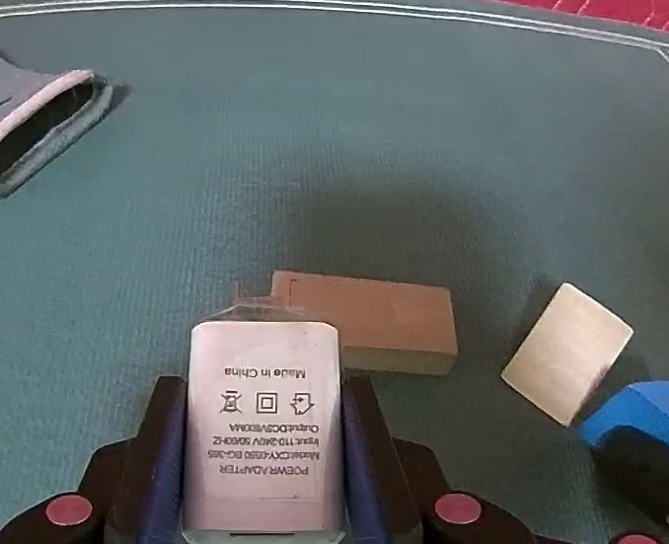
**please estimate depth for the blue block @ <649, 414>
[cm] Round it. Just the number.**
16

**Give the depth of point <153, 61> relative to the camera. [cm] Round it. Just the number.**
31

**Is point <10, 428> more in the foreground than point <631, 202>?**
Yes

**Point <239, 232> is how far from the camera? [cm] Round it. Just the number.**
23

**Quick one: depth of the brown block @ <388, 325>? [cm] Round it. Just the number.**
19

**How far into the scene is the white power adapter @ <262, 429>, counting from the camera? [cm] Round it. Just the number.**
11

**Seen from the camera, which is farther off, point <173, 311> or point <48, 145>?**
point <48, 145>

